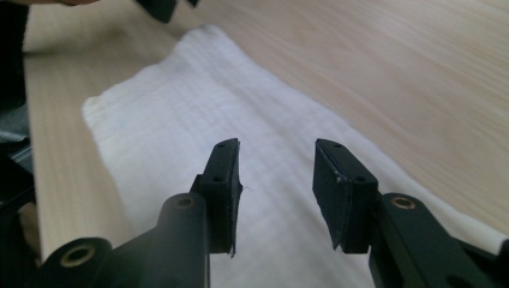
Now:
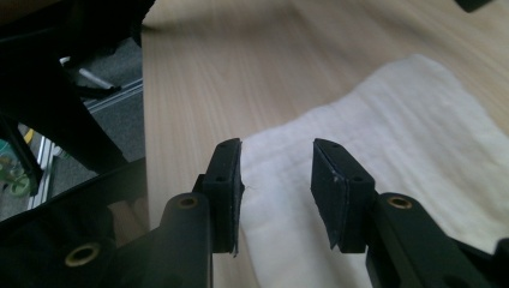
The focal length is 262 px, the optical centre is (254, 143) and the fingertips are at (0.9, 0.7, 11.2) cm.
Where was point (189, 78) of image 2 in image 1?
[67, 81]
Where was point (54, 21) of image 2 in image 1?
out of view
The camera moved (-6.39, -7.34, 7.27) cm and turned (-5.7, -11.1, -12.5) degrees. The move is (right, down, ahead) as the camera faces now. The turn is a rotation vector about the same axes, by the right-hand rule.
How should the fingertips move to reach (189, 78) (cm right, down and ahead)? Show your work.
In image 1: (67, 81)
Lens distortion: small
Corrected for the turn = (67, 81) rotated by (5.7, 11.1, 12.5) degrees = (148, 29)
Shift in y = 29 − 78 = -49 px
Pixels from centre = 29 − 143 = -114 px
Depth = (focal length × move down − pixels from centre × move ahead) ÷ shift = (262 × (-7.34) − (-114) × 7.27) ÷ (-49) = (-1923.08 − (-828.78)) ÷ (-49) = -1094.3 ÷ (-49) = 22.3 cm
Right of the camera = (x − centre x) × depth ÷ focal length = (189 − 254) × 22.3 ÷ 262 = -5.5 cm
Down from the camera = (y − centre y) × depth ÷ focal length = (78 − 143) × 22.3 ÷ 262 = -5.5 cm
From the fingertips = (right, down, depth) − fingertips = (-5.5, -5.5, 22.3) − (0.9, 0.7, 11.2) = (-6.4, -6.2, 11.1) cm
Is that point where the fingertips would close? no
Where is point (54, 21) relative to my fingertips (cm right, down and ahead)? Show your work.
In image 1: out of view, so can't triangulate
Depth ≈ 22.9 cm
Right of the camera ≈ -17.6 cm
Down from the camera ≈ -10.9 cm
From the fingertips = (right, down, depth) − fingertips = (-17.6, -10.9, 22.9) − (0.9, 0.7, 11.2) = (-18.5, -11.6, 11.7) cm
Is that point where the fingertips would close? no
